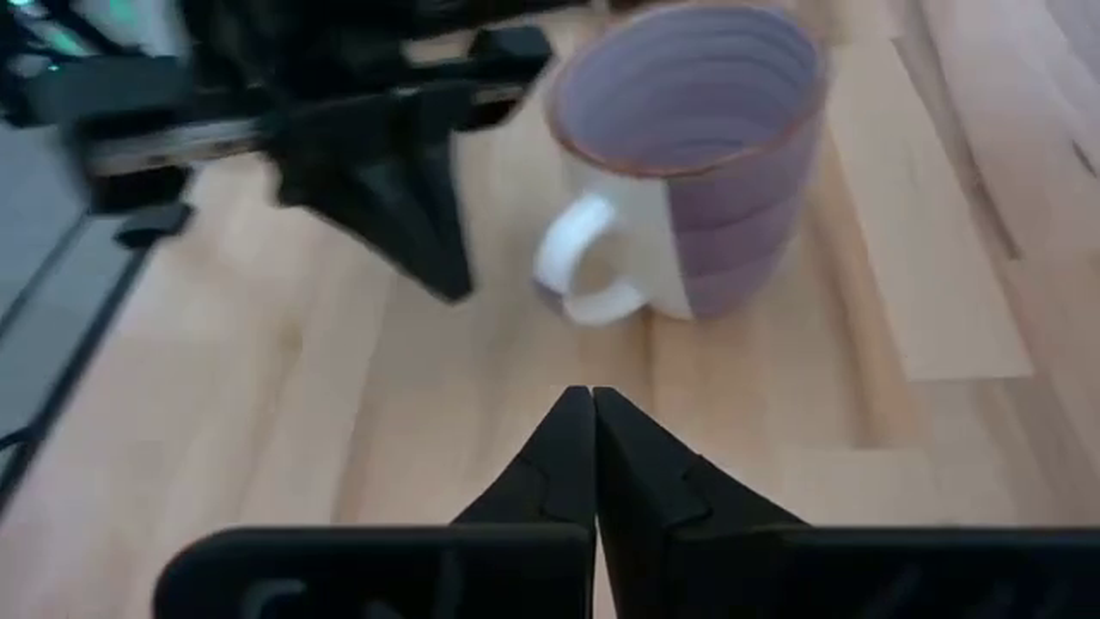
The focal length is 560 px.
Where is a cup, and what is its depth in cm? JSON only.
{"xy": [684, 102], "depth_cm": 21.3}
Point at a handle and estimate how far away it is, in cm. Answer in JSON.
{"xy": [590, 220], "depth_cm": 17.1}
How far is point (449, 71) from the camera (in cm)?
21.8
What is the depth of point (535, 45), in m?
0.235
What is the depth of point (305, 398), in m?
0.277
